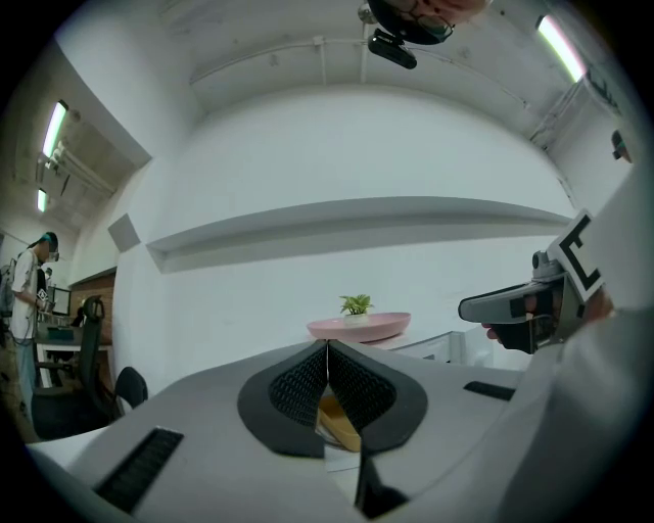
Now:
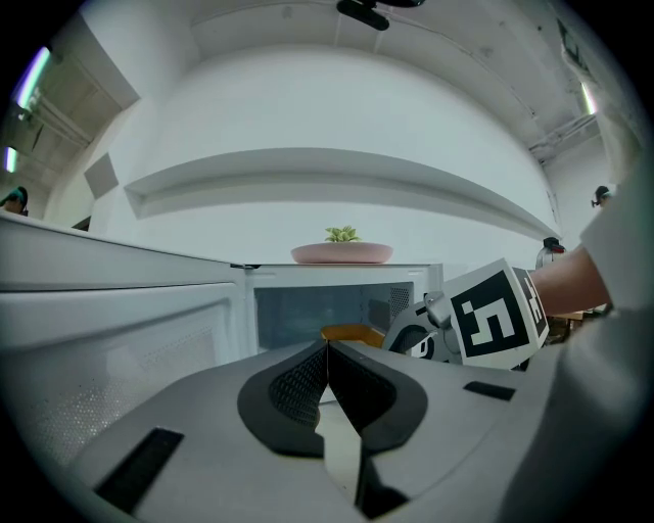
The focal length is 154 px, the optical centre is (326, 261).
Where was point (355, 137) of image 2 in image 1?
[360, 183]
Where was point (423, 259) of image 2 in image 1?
[448, 295]
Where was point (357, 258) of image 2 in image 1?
[373, 339]
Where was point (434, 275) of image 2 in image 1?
[456, 343]
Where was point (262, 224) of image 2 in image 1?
[280, 280]
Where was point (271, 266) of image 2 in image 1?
hidden
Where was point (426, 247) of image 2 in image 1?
[450, 281]
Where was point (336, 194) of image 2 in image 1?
[350, 242]
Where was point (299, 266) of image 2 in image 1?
hidden
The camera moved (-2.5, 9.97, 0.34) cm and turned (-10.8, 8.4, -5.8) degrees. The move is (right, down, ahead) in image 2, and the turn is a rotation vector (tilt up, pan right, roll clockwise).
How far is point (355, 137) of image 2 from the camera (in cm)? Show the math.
In image 1: (360, 183)
Lens distortion: too large to triangulate
Depth ≈ 54.7 cm
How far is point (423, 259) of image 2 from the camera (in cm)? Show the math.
In image 1: (448, 295)
Lens distortion: too large to triangulate
Depth ≈ 71.8 cm
